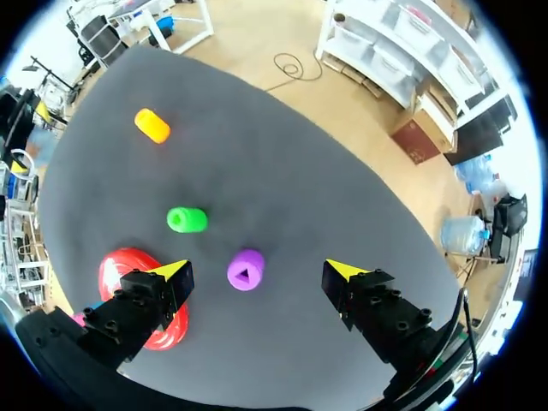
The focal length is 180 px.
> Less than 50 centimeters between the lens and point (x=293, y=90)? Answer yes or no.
No.
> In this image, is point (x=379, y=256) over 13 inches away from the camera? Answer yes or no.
No.
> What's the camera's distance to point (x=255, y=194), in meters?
0.217 meters.
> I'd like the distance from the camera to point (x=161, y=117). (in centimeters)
23.6 centimeters.
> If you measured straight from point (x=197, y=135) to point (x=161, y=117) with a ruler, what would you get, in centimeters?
8.5 centimeters.
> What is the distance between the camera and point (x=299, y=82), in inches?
42.3 inches.
